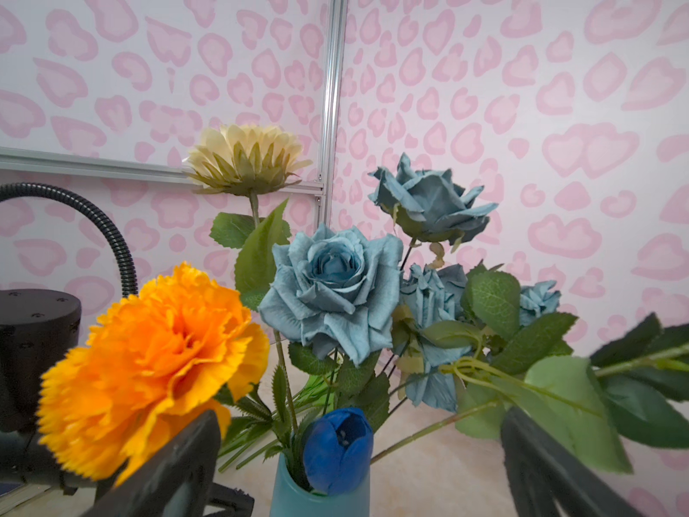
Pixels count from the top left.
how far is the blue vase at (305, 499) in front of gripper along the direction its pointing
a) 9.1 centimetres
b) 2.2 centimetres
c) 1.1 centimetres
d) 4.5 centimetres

d) 4.5 centimetres

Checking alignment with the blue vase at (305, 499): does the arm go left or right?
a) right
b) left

b) left

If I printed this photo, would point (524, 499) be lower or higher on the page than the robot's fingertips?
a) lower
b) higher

a) lower

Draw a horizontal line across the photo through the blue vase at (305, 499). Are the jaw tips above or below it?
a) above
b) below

a) above

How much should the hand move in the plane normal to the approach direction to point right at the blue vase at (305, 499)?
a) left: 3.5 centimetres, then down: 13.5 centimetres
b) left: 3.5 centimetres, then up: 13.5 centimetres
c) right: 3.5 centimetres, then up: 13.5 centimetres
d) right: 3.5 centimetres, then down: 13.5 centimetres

a) left: 3.5 centimetres, then down: 13.5 centimetres

